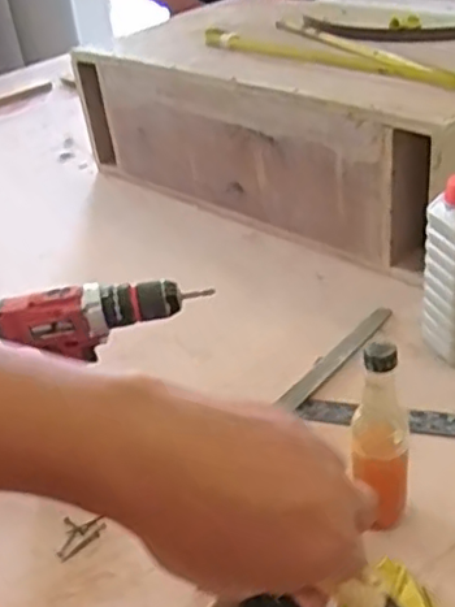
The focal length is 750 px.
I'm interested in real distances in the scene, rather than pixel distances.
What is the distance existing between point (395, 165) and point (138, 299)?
1.530 feet

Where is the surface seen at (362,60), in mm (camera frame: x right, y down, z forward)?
(221, -393, 1266)

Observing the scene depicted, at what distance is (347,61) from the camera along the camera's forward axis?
1.259 meters

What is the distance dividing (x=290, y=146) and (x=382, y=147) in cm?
18.4

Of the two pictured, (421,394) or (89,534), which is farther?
(421,394)

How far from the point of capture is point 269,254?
125.4 centimetres

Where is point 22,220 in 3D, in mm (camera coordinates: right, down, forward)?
(-403, -160, 1518)

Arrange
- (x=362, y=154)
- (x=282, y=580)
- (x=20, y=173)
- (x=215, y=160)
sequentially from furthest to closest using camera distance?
(x=20, y=173) > (x=215, y=160) > (x=362, y=154) > (x=282, y=580)

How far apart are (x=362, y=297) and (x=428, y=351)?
0.162 metres

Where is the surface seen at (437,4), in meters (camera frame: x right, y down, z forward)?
(0.432, -0.607, 1.599)

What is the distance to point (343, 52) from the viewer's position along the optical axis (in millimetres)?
1295

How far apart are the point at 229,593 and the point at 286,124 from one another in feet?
3.260

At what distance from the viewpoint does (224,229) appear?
52.71 inches

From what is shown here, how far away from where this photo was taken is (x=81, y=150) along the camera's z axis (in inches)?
67.93

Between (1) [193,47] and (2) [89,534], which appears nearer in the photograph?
(2) [89,534]

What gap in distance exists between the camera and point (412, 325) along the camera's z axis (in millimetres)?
1038

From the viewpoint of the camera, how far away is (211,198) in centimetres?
139.1

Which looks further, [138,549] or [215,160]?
[215,160]

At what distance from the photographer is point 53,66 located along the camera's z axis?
2243mm

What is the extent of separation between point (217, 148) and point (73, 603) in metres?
0.830

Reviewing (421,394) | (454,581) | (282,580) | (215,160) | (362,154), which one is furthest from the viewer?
(215,160)

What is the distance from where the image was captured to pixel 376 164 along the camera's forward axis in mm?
1087
